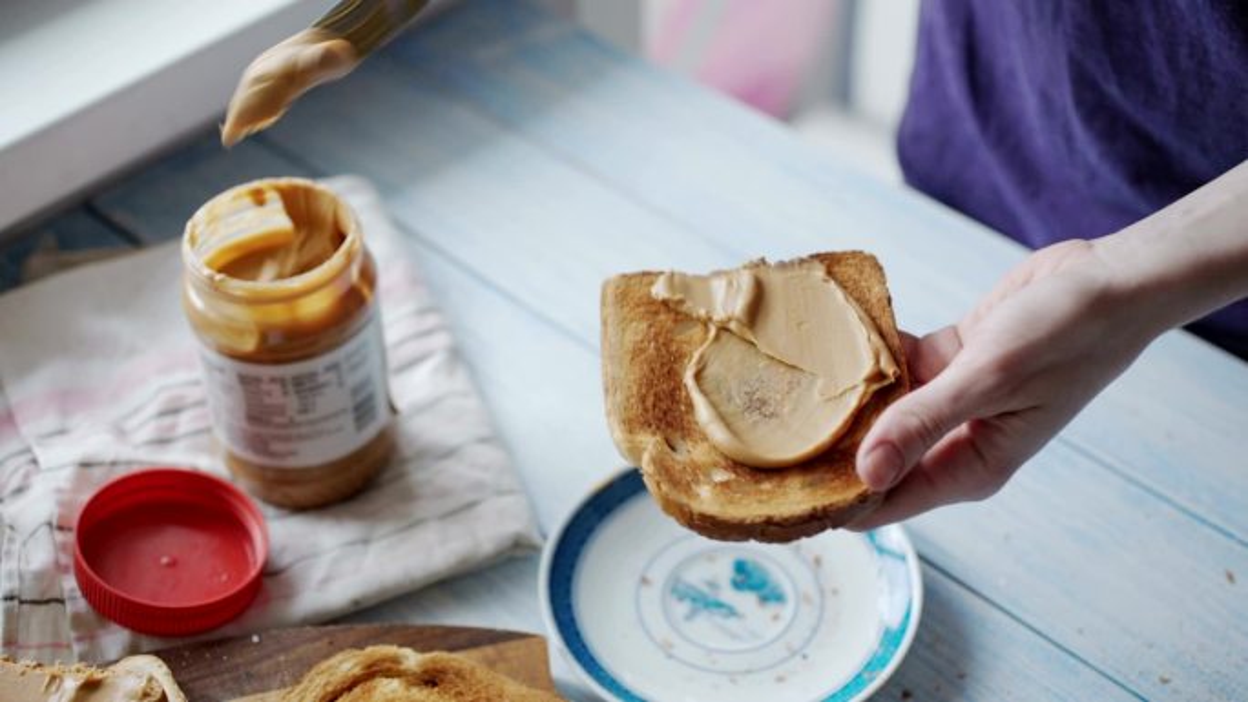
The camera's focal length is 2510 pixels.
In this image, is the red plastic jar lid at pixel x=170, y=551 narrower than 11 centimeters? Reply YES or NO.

YES

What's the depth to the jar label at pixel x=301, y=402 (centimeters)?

Around 96 centimeters.

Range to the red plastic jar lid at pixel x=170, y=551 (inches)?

Estimated at 38 inches.

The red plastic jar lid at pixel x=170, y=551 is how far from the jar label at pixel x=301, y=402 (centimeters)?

I'd say 8 centimeters.

